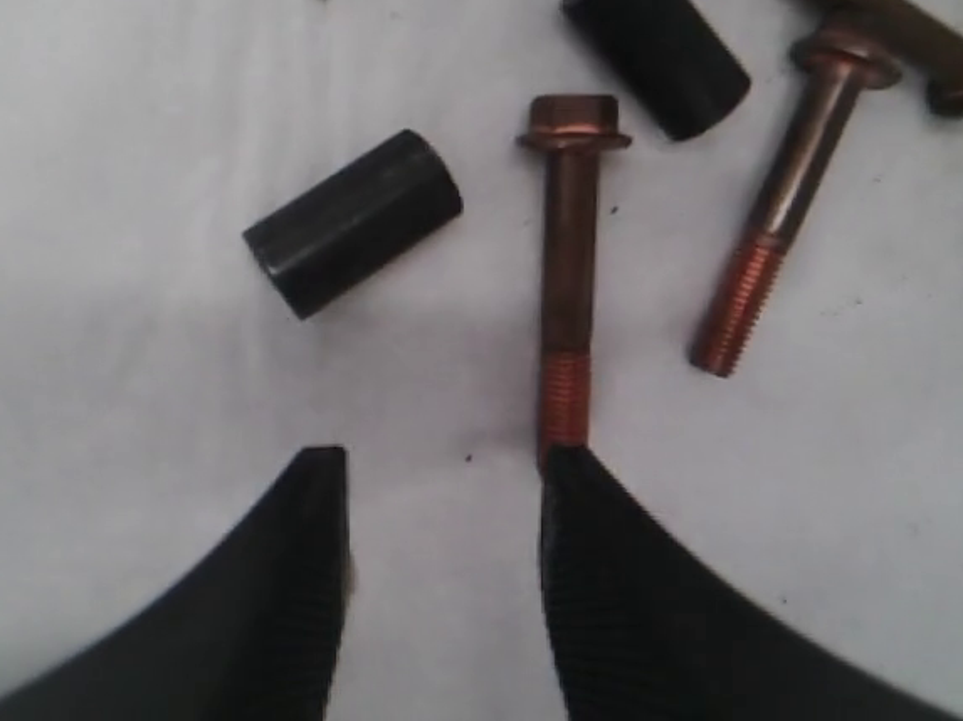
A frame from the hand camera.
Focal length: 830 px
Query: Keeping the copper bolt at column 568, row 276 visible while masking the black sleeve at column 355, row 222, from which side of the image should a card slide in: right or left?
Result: left
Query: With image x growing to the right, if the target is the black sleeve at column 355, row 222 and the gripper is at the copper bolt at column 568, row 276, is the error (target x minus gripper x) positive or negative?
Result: negative
